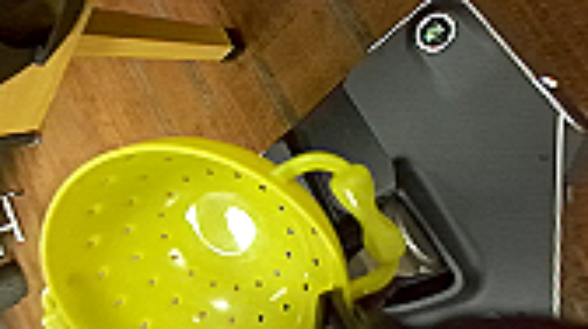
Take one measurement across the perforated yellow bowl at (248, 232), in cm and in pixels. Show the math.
Actual size ≈ 15.1 cm
Opposite edges: (43, 232), (397, 232)
Size in pixels = 397 − 43 = 354 px
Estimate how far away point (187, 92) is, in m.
1.270
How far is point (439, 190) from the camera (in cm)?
50.1
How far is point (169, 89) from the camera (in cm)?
132.9
